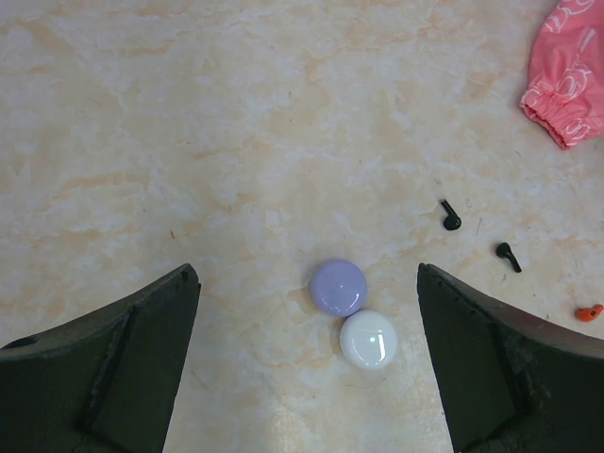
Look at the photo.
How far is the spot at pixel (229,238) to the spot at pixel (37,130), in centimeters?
About 20.8 cm.
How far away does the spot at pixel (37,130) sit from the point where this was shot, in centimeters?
Roughly 34.1 cm from the viewpoint.
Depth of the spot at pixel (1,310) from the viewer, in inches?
Looks like 11.6 in.
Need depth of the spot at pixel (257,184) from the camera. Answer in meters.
I'd say 0.352 m.
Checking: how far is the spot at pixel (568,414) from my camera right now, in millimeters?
Approximately 63 mm.
